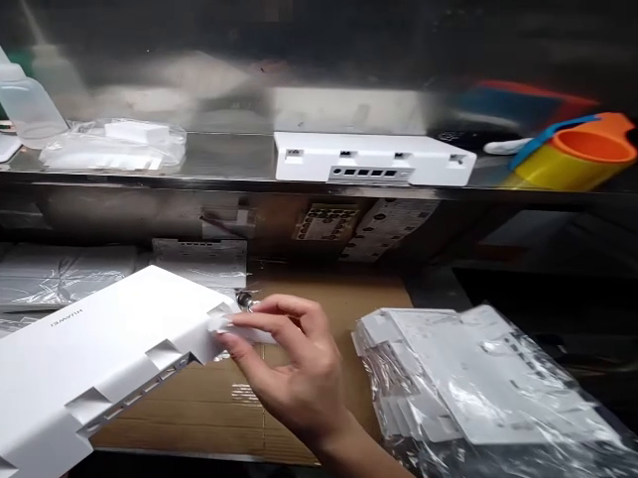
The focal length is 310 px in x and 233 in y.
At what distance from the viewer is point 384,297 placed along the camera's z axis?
77.5cm

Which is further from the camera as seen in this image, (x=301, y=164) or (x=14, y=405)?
(x=301, y=164)

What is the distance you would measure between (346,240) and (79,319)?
23.48 inches

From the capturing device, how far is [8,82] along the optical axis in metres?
0.301

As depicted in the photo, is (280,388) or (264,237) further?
(264,237)

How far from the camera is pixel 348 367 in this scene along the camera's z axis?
0.611 meters

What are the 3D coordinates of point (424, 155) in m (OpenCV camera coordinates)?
(0.114, -0.126, 0.426)

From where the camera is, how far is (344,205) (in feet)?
2.108

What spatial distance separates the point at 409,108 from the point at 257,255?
1.479 ft

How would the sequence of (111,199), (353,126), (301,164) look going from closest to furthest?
(301,164), (353,126), (111,199)

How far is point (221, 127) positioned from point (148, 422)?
2.065 feet

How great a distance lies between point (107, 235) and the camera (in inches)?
25.51

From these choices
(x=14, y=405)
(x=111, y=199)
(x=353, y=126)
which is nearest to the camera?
(x=14, y=405)

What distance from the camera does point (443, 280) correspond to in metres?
0.861

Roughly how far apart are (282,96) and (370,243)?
1.426 feet

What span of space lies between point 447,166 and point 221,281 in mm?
465

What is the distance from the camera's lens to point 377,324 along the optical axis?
53.4cm

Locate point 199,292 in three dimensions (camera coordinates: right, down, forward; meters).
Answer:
(-0.108, 0.065, 0.267)

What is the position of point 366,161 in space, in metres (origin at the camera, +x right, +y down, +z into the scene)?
(0.050, -0.120, 0.412)

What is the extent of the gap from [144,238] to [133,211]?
5.06 inches

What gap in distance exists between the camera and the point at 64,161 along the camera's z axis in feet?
1.096

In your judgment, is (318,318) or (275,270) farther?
(275,270)

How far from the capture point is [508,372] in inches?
19.60
